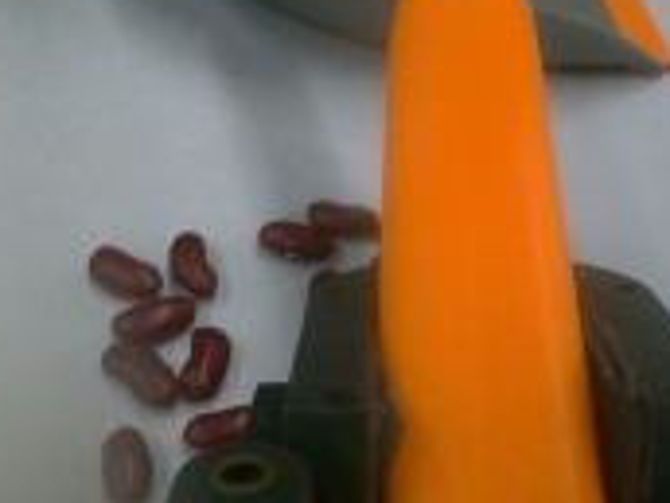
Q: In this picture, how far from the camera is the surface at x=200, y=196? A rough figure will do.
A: about 20 centimeters
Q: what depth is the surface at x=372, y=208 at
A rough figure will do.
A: about 19 centimeters
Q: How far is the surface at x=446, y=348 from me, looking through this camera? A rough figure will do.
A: about 8 centimeters
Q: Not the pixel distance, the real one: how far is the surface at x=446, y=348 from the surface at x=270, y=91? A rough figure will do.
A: about 15 centimeters
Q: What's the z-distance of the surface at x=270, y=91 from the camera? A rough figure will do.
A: about 22 centimeters
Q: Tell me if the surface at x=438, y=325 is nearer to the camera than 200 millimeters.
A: yes
